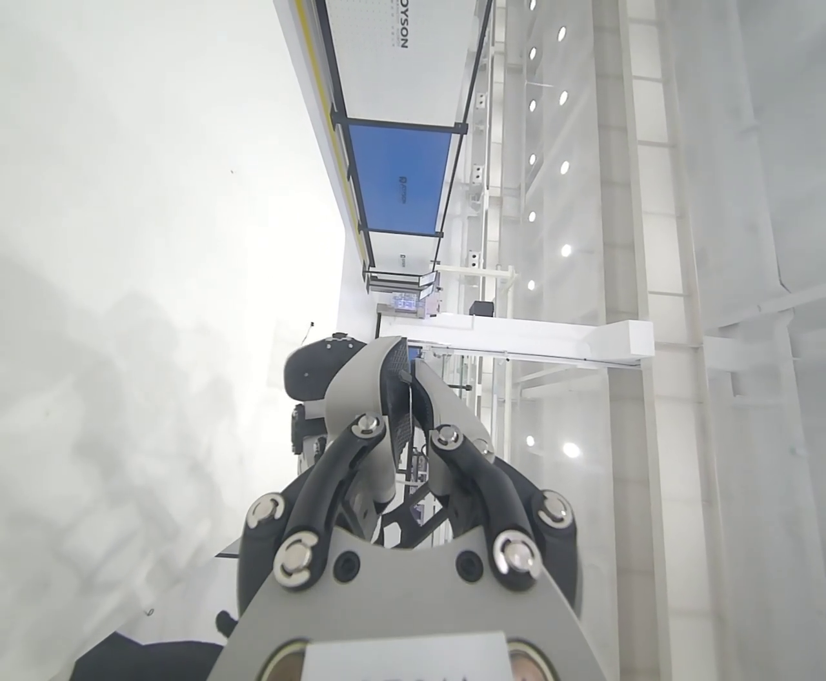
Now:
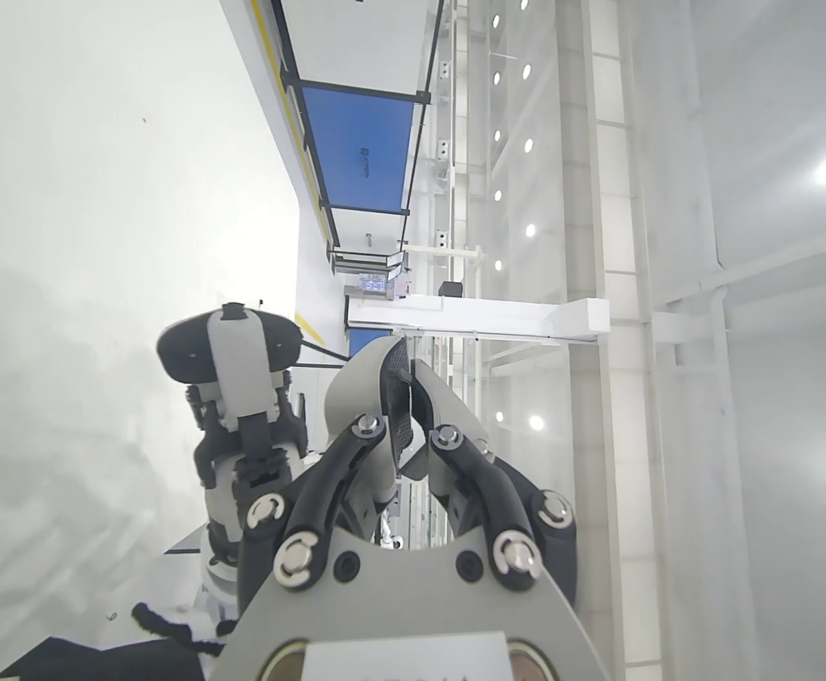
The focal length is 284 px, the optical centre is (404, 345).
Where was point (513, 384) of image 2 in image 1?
[546, 407]
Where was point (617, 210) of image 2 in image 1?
[662, 230]
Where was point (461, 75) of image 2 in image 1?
[497, 105]
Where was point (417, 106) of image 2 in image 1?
[454, 136]
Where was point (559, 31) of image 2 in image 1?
[597, 57]
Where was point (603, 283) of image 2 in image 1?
[646, 304]
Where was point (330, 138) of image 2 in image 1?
[370, 167]
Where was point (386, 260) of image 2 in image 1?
[418, 280]
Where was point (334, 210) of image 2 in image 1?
[372, 233]
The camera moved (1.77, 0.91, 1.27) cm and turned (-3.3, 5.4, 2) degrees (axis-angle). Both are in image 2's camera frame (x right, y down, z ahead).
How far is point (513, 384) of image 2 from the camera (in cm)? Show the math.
Match in image 1: (546, 407)
Lens distortion: small
With the camera's turn undone = (546, 407) rotated by (3.3, -5.4, -2) degrees = (514, 384)
Disparity in x = 514 - 513 = 1 px, too small to triangulate
Depth by eye ≈ 408.9 cm
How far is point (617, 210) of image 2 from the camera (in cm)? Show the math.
Match in image 1: (662, 230)
Lens distortion: small
With the camera's turn undone = (662, 230) rotated by (3.3, -5.4, -2) degrees = (618, 212)
Disparity in y = 212 - 210 = 2 px, too small to triangulate
Depth by eye ≈ 306.0 cm
